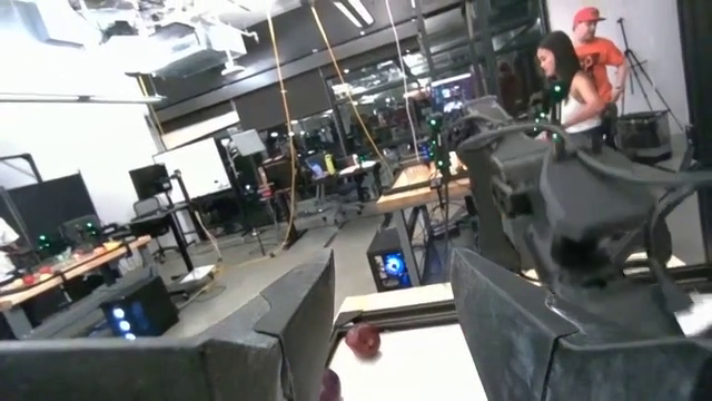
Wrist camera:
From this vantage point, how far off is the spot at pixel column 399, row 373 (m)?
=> around 0.651 m
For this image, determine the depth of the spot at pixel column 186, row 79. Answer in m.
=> around 4.931 m
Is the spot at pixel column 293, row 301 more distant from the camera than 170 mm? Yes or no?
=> no
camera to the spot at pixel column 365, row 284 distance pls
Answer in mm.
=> around 3089 mm
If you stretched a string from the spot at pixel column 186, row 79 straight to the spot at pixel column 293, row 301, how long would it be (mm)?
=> around 5680 mm
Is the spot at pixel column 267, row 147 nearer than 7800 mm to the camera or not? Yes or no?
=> yes
